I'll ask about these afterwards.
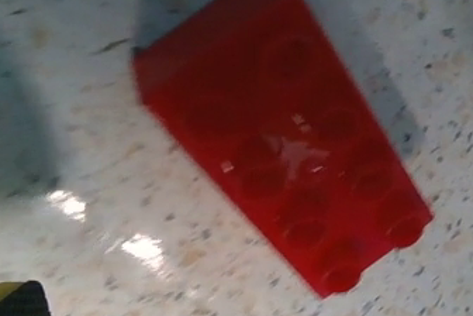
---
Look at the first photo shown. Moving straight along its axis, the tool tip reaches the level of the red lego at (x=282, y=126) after 1.8 cm.
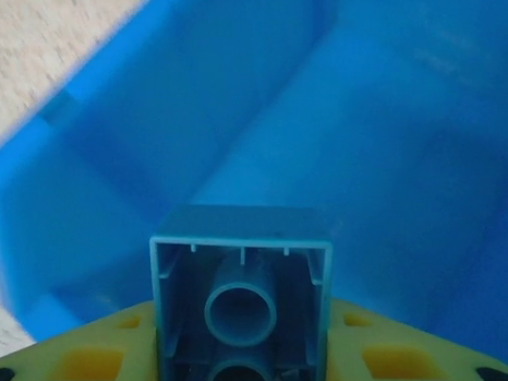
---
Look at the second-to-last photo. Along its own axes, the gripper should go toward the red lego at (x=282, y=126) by 0.1 cm to the left and 2.6 cm up.
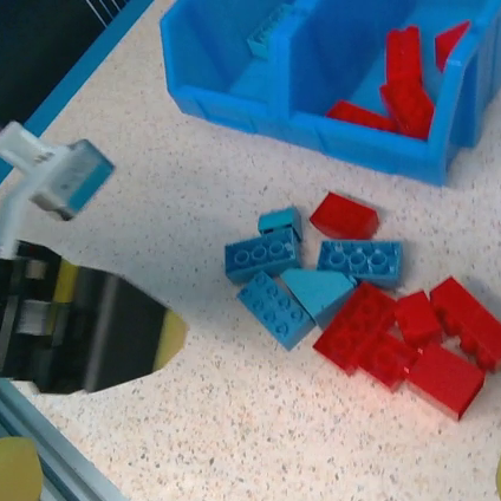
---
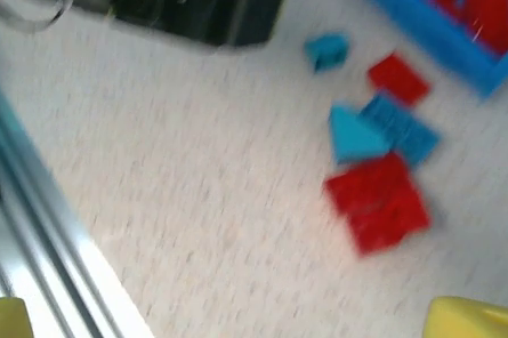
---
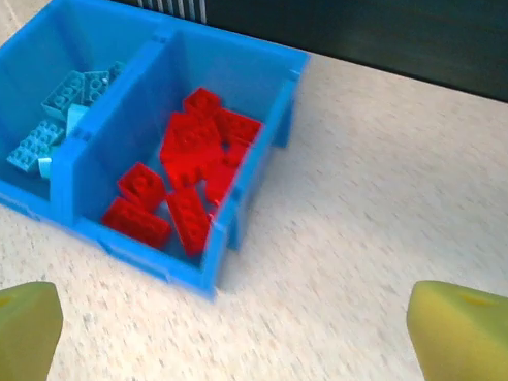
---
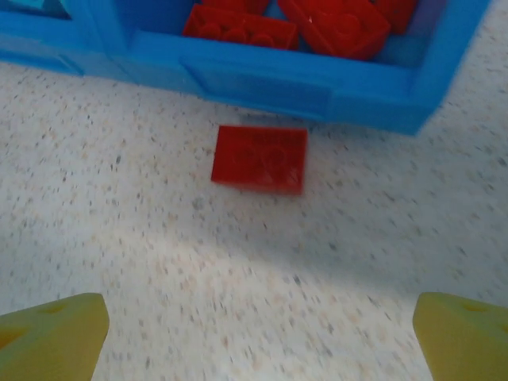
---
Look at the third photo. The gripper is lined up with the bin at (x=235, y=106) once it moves 2.7 cm to the left and 3.2 cm up.
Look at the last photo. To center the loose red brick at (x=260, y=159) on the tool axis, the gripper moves 0.1 cm to the right and 1.6 cm up.
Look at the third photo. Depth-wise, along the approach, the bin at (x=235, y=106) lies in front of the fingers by 40.7 cm.
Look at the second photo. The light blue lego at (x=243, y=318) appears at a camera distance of 8.1 cm.
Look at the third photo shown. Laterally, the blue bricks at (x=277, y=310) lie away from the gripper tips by 1.1 cm to the right.
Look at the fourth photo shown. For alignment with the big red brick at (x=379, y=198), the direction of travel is right.
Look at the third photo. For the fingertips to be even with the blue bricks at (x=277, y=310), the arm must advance 25.6 cm.
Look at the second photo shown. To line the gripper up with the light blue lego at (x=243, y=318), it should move 0.0 cm to the right and 1.0 cm up.
